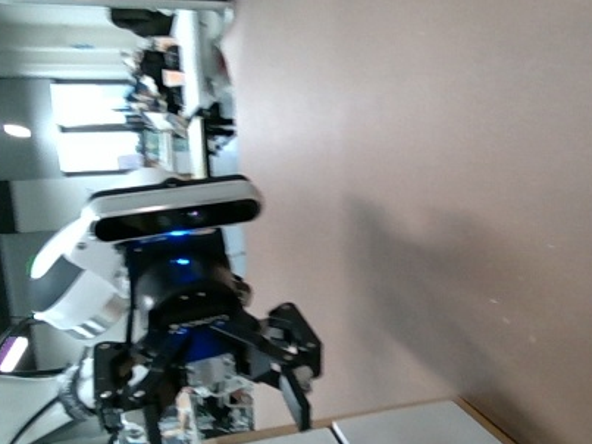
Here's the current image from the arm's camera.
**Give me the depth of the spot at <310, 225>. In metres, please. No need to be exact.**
0.81

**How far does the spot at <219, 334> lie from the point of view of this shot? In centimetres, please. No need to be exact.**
41

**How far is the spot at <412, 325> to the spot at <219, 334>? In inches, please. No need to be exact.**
8

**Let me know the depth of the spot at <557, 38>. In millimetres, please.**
310

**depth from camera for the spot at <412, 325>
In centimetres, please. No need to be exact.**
51

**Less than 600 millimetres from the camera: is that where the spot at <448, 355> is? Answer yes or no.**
yes

